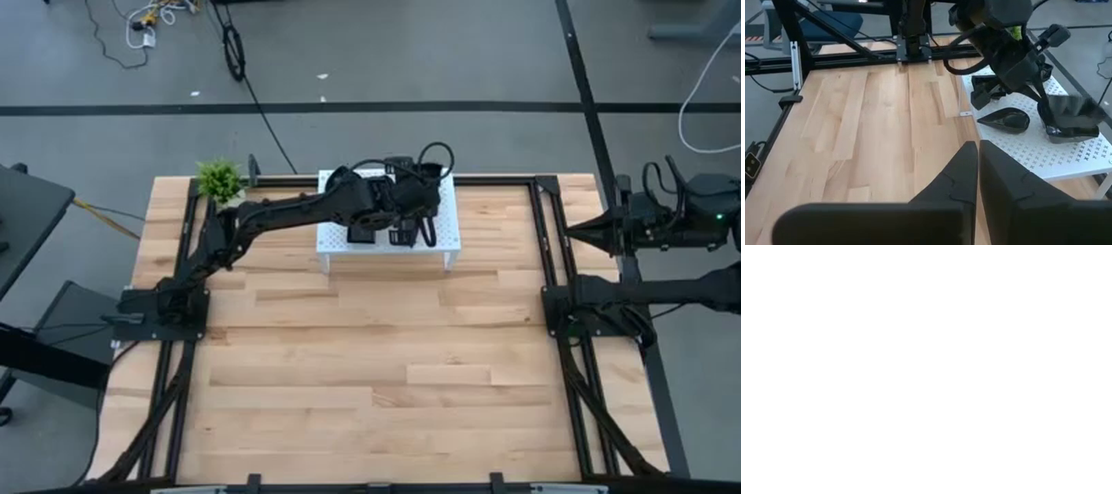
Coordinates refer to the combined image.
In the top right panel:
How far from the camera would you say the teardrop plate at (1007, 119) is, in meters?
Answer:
Around 0.448 m.
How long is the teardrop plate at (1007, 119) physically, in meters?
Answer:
Somewhere around 0.071 m.
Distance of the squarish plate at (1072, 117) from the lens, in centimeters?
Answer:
Close to 42.4 cm.
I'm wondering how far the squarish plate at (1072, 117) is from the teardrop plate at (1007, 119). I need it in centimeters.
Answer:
11.0 cm or so.
